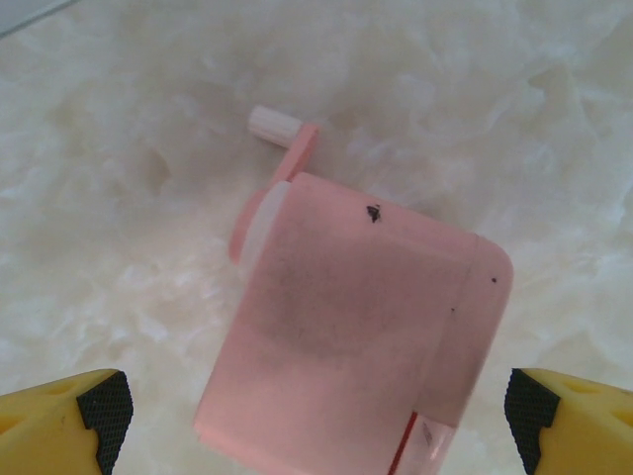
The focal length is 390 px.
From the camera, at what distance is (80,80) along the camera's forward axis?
16.4 cm

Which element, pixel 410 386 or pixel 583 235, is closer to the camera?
pixel 410 386

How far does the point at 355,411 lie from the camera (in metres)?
0.092

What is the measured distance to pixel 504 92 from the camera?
0.147 m

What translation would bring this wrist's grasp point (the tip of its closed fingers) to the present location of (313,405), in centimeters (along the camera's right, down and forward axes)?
(-0.2, 0.4, 0.1)

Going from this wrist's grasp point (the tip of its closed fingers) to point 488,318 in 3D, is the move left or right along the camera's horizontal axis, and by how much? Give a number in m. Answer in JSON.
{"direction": "right", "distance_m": 0.040}

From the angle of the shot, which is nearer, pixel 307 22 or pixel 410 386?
pixel 410 386

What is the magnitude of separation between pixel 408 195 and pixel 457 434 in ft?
0.300

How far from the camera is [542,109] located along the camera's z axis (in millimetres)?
146

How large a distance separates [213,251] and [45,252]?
0.242ft

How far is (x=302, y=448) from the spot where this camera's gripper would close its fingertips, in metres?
0.015

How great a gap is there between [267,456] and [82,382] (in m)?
0.046

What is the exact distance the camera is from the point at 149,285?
0.516 ft

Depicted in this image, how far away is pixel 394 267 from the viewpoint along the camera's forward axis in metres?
0.093

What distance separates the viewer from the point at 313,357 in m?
0.094

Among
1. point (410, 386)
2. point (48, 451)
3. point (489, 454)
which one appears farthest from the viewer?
point (489, 454)

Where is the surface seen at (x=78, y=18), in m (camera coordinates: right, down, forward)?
(-0.102, -0.096, 0.165)

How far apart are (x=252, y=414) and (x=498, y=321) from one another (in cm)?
6.4

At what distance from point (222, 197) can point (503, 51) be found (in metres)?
0.123

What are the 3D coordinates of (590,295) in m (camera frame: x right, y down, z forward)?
(0.101, 0.020, 0.141)

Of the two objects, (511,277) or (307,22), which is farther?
(307,22)

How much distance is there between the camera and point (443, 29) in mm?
150

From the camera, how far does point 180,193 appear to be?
158mm

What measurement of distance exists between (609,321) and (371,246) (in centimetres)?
10.8

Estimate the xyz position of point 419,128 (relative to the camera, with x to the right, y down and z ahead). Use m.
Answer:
(0.040, -0.044, 0.150)

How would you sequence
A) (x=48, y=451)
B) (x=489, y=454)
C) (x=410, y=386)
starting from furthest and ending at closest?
(x=489, y=454), (x=410, y=386), (x=48, y=451)

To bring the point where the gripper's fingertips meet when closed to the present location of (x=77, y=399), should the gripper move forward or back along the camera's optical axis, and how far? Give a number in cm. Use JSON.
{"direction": "back", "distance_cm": 1.8}
